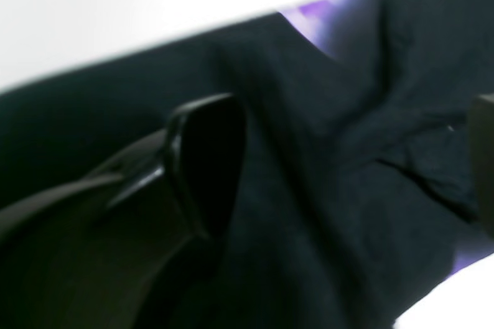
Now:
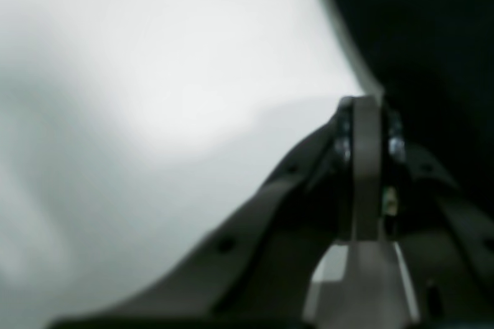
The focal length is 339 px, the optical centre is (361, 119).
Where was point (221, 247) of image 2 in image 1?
on the gripper
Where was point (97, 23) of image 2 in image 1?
out of view
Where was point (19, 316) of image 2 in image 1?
out of view
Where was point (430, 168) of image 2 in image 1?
on the gripper
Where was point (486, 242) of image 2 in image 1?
on the gripper
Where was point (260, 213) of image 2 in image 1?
on the gripper
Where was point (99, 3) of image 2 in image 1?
out of view
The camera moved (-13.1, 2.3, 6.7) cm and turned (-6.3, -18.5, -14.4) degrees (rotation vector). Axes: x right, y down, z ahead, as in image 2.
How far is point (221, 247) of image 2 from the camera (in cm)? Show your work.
Match in image 1: it moves with the camera, so can't triangulate
Estimated depth ~ 6.2 cm
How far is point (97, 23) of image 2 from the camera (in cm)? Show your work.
Match in image 1: out of view, so can't triangulate
Estimated depth ~ 11.9 cm
